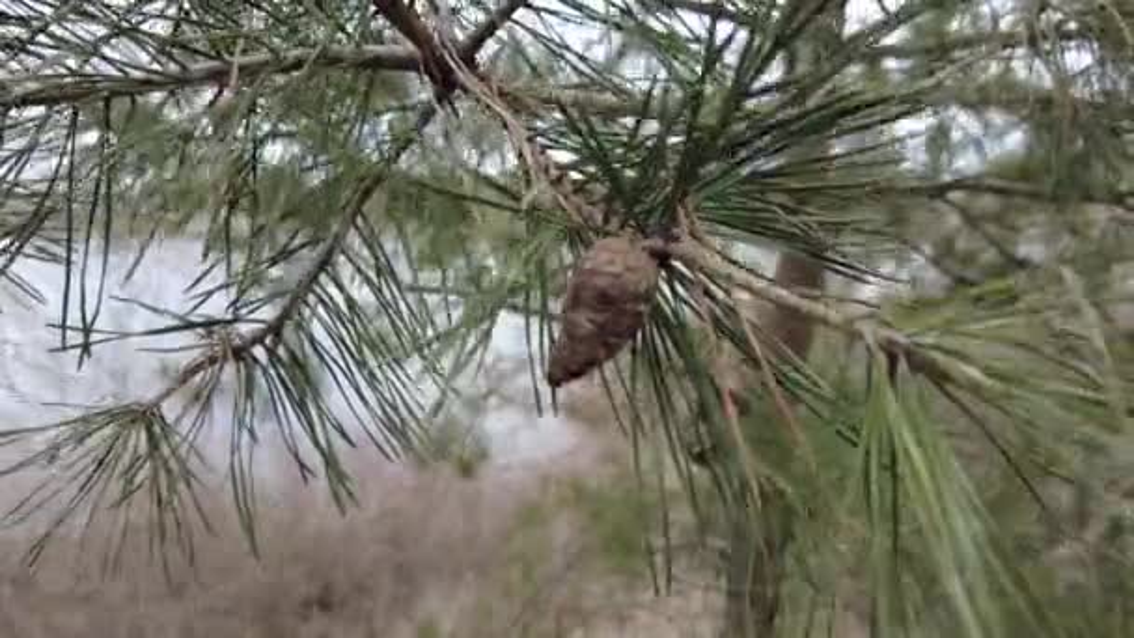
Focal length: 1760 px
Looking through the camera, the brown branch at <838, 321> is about 53.5 cm away.
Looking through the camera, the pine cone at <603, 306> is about 56.4 cm away.
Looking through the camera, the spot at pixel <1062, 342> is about 54.1 cm away.
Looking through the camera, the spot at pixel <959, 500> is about 50.1 cm away.
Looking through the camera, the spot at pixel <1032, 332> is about 53.5 cm away.
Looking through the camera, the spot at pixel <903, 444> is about 51.2 cm away.
